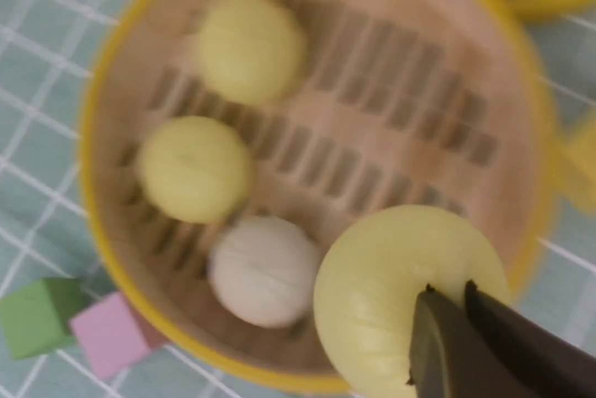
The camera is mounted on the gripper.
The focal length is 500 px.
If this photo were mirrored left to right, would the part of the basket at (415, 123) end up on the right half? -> no
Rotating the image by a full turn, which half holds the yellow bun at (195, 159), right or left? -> left
